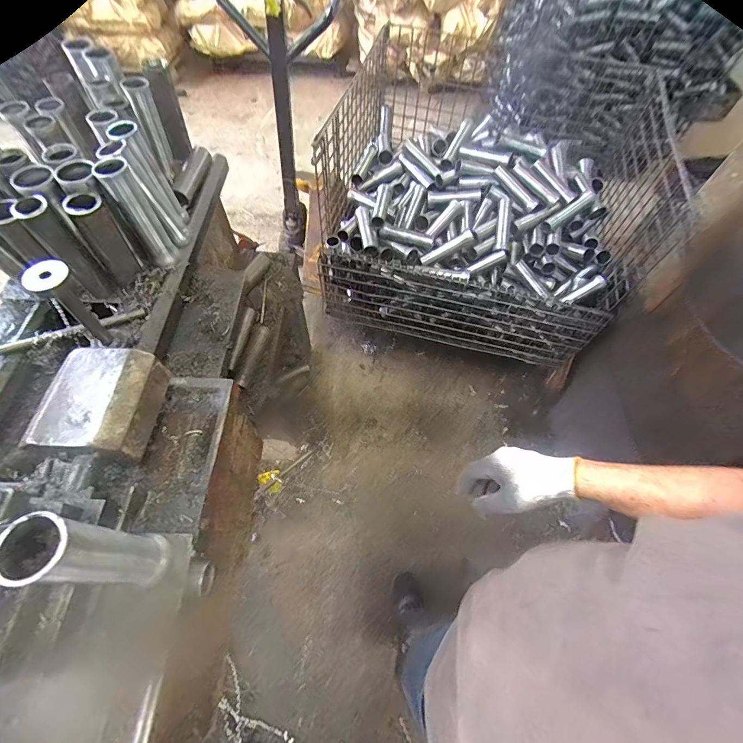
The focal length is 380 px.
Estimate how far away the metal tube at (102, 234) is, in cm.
64.0
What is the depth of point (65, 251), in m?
0.59
